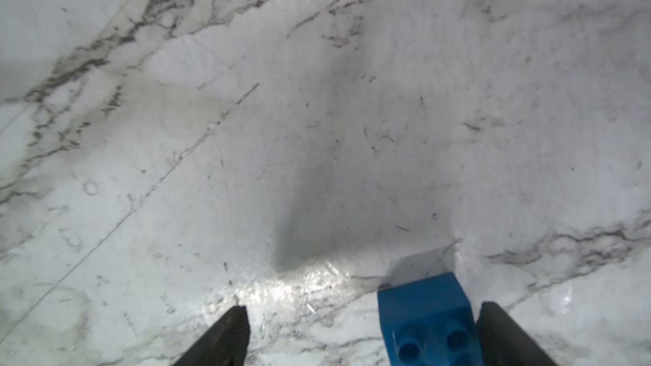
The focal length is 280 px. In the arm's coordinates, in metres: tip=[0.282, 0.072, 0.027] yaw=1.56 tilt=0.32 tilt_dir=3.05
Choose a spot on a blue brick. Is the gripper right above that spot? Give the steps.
Blue brick: at (427, 317)
Where the gripper would land: (362, 289)
Error right in the image ~ 0.021 m
Error up in the image ~ 0.002 m
Image right, in the arm's axes = (cos(yaw), sin(yaw)) = (cos(1.56), sin(1.56)) = (0.011, 1.000)
Image up, in the arm's axes = (-sin(yaw), cos(yaw)) = (-1.000, 0.011)
Move = error right * image right + error up * image up = 0.021 * (0.011, 1.000) + 0.002 * (-1.000, 0.011) = (-0.002, 0.021) m
New position = tip + move = (0.282, 0.072) + (-0.002, 0.021) = (0.280, 0.093) m
Length of the move = sqrt((-0.002)**2 + 0.021**2) = 0.021 m
Lined up (within 0.02 m)? 0.021 >= 0.02, so no
